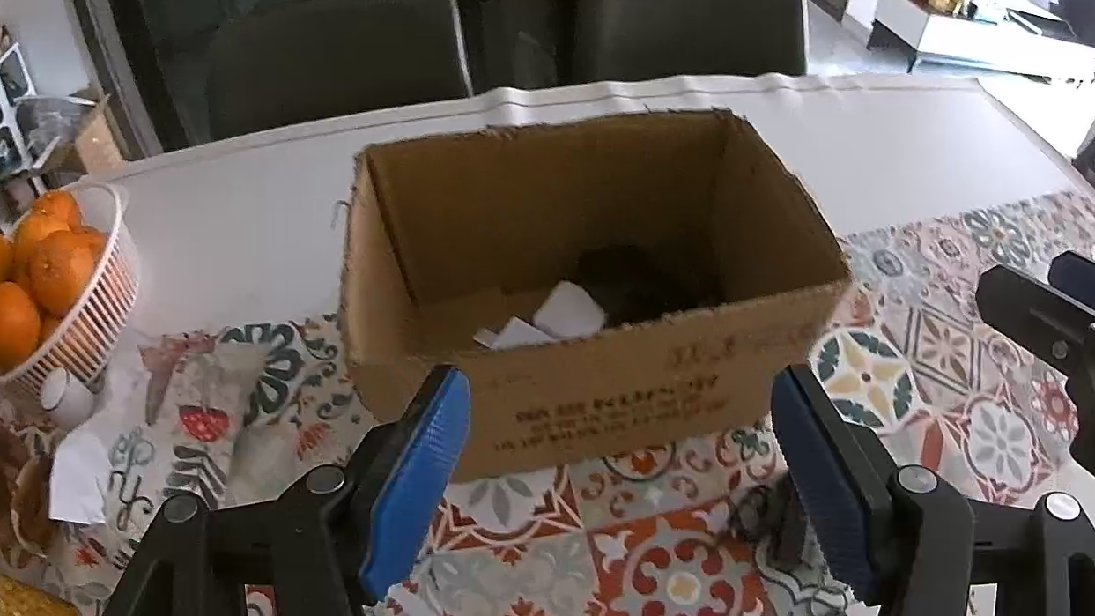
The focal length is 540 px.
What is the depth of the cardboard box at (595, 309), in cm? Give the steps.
Real size ≈ 19.6 cm
Edge pixels: (570, 123), (615, 453)
Size in the image = √((615 - 570)² + (453 - 123)²) = 333 px
Distance from the camera = focal length · real size / size in the image = 540 · 19.6 / 333 = 31.8 cm
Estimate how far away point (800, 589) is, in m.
0.26
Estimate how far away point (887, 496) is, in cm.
7.1
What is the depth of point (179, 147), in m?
1.36
